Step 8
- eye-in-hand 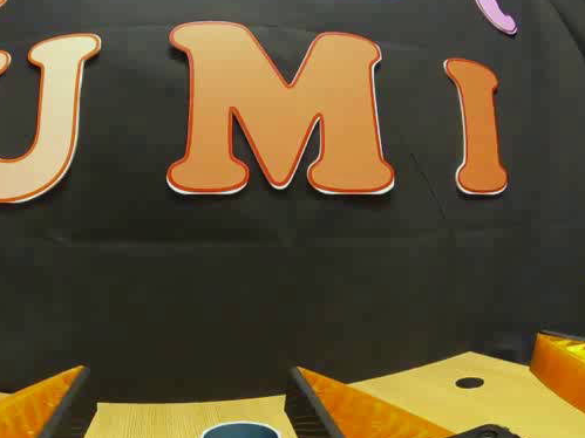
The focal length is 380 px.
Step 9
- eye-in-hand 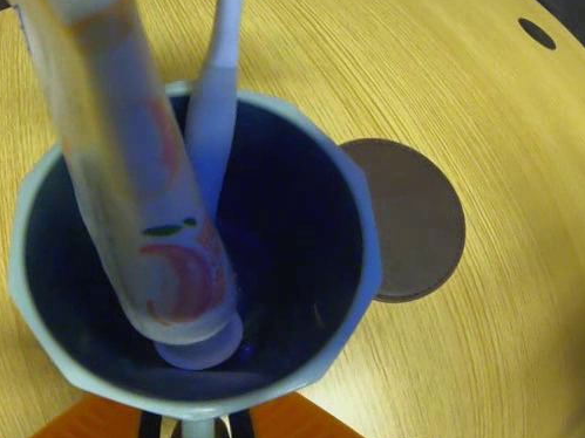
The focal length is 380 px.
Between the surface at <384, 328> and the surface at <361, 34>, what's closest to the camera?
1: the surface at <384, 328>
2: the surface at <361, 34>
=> 1
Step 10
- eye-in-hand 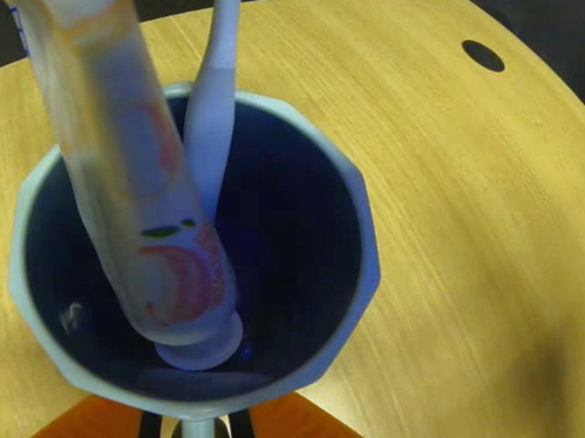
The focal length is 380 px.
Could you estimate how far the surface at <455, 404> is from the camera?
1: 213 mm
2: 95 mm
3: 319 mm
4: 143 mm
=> 1
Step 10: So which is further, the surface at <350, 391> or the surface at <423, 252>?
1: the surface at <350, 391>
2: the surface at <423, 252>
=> 2
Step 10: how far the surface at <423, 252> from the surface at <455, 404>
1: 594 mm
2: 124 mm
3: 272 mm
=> 2
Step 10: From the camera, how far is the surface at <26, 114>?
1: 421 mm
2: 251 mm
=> 2
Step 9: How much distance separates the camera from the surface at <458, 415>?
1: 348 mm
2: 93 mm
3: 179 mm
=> 3
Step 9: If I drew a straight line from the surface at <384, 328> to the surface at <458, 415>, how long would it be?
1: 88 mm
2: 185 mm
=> 1
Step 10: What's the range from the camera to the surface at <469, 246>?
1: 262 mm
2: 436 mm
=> 1
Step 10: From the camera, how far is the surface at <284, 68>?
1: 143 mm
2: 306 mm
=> 2
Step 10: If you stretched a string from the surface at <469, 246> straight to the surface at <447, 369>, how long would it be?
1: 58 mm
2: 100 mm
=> 2
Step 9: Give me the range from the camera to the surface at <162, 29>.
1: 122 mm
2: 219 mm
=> 2
